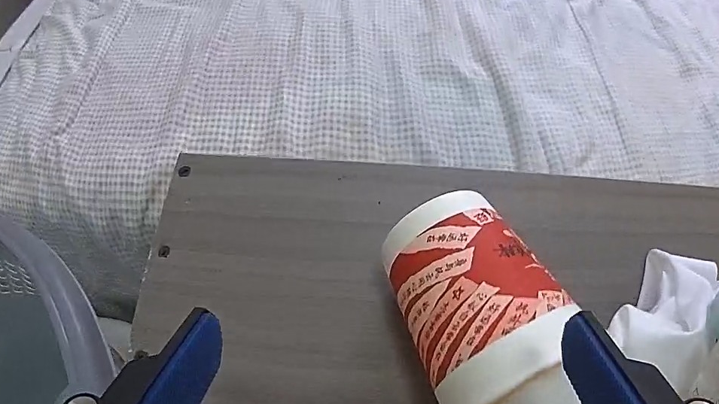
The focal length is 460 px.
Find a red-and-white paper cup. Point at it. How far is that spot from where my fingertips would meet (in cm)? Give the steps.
Where the fingertips would meet: pixel (392, 309), depth: about 13.1 cm
Red-and-white paper cup: pixel (486, 314), depth: about 14.7 cm
Forward = object depth - fingertip depth = 14.7 - 13.1 = 1.6 cm
Right of the fingertips: about 3.1 cm
Down from the fingertips: about 0.7 cm
Straight-line distance = sqrt(forward^2 + right^2 + down^2) = sqrt(1.6^2 + 3.1^2 + 0.7^2) = 3.6 cm
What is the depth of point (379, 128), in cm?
38.4
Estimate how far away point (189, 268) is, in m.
0.213
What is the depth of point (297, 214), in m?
0.232
